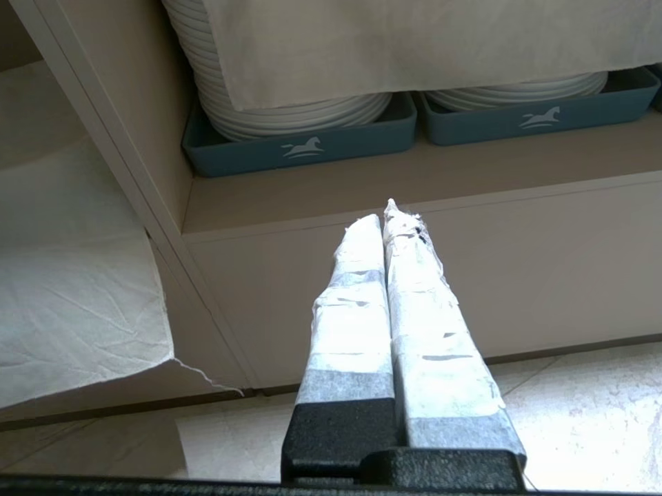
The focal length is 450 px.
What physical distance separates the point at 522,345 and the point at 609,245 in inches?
7.85

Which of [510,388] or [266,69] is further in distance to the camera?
[510,388]

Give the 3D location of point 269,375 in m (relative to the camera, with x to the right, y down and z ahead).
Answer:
(-0.086, 0.182, 0.637)

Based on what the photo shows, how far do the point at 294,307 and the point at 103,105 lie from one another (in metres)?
0.280

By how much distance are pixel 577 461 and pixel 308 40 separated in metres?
0.603

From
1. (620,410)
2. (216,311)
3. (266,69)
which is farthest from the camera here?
(620,410)

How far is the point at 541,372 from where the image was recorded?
0.645 metres

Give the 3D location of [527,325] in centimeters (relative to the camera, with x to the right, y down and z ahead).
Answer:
(25.5, 10.1, 56.8)

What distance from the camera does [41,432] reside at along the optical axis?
74.0cm

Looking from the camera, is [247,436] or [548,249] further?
[247,436]

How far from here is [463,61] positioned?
15.55 inches

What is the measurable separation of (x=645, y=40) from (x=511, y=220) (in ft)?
0.641

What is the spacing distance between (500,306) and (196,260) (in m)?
0.353

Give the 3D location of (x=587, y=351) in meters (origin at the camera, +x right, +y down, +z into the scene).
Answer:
(0.382, 0.154, 0.645)

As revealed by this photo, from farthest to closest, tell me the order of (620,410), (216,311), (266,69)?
(620,410)
(216,311)
(266,69)

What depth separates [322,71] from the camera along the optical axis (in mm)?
409

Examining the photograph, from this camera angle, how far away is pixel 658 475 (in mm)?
543

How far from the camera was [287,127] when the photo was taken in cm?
45.3

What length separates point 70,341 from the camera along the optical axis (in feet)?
1.473

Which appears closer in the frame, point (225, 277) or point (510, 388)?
point (225, 277)

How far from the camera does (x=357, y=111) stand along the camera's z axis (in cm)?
45.2

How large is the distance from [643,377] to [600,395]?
6.9 cm

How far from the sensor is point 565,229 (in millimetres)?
441
